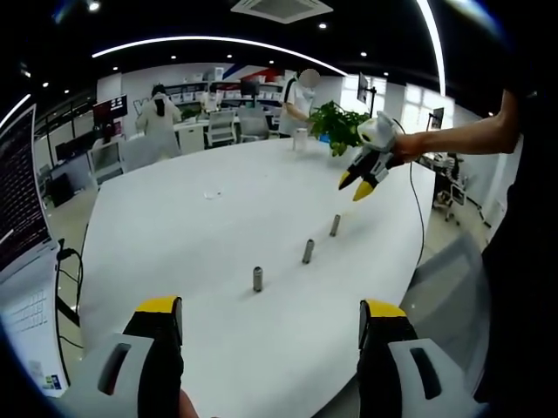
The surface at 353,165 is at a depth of 38 centimeters.
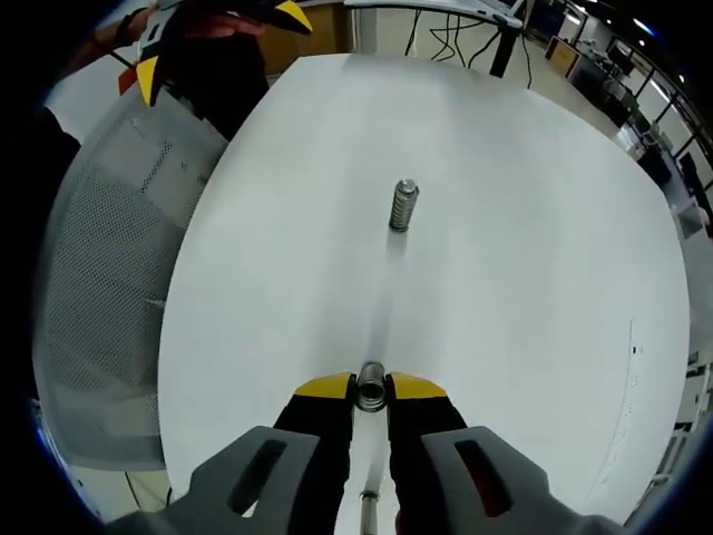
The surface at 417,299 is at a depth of 17 centimeters.
